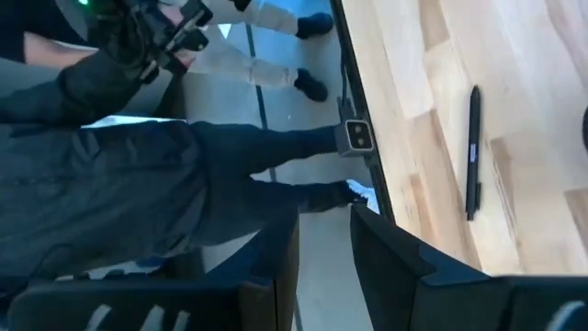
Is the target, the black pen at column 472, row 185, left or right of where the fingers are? Right.
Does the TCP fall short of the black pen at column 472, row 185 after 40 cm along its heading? No.
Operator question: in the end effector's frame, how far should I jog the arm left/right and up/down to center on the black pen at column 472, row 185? Right: 17.5 cm / down: 7.5 cm.
